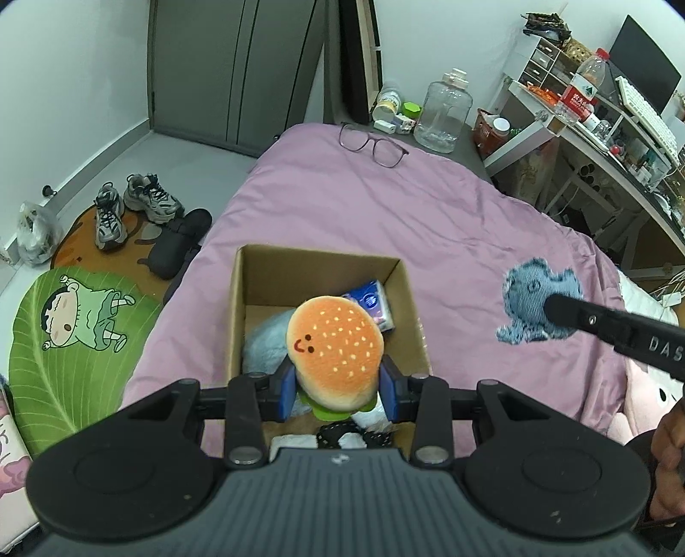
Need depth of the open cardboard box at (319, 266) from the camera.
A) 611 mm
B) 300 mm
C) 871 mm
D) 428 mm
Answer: B
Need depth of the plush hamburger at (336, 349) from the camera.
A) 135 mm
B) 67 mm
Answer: A
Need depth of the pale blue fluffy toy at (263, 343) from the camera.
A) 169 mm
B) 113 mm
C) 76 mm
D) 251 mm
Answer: D
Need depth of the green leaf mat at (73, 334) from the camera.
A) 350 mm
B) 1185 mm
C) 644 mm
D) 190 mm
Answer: C
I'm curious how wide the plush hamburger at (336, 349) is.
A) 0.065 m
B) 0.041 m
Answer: B
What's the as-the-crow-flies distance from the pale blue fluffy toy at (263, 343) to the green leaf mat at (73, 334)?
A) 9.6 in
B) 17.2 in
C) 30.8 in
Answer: C
